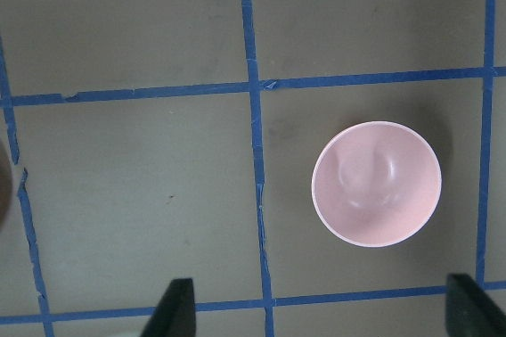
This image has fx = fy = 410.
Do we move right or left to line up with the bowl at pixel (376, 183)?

right

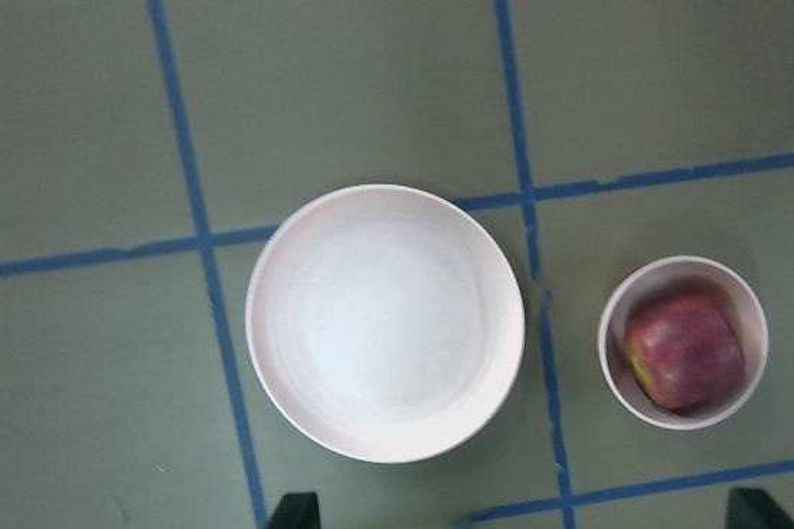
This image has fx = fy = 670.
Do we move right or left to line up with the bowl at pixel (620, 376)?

right

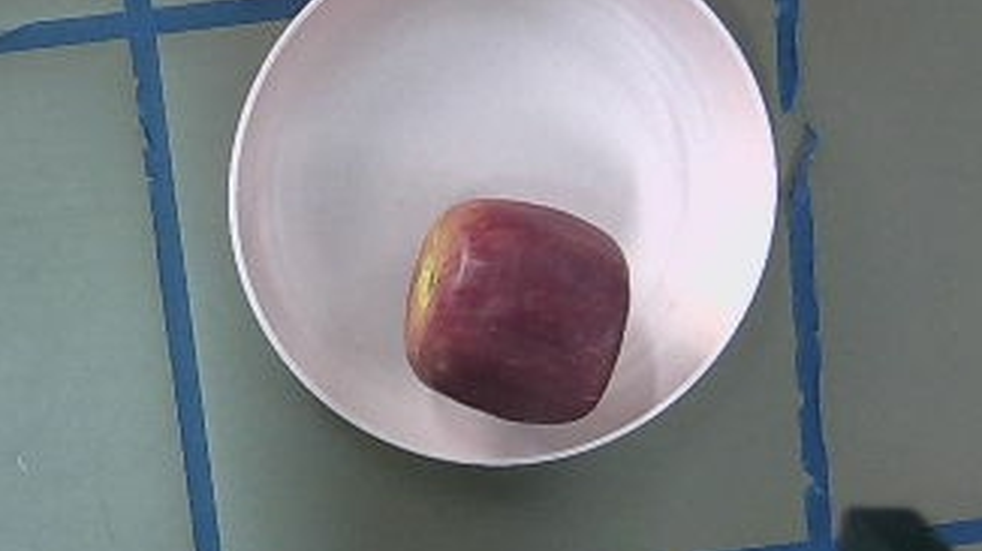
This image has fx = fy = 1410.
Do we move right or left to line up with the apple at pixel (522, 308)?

right

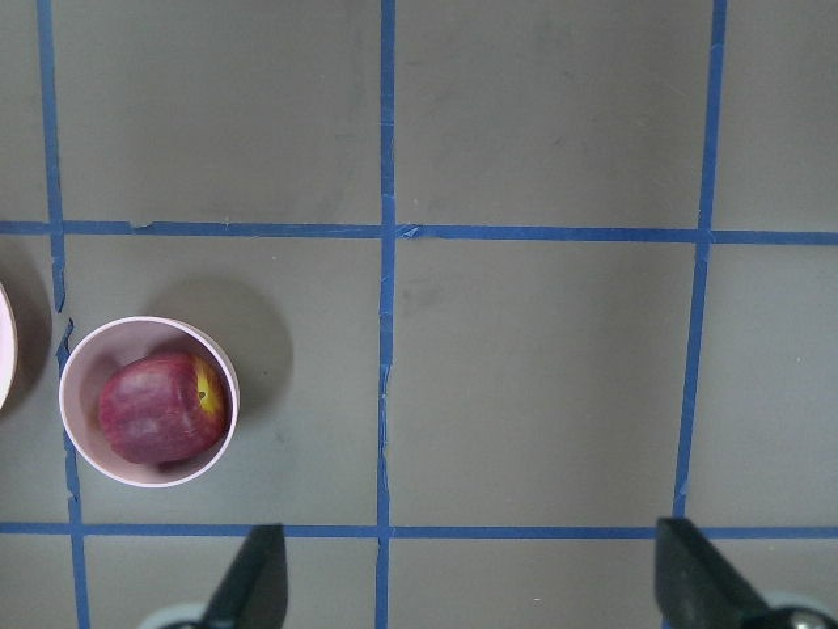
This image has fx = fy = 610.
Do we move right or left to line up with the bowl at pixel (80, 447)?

left

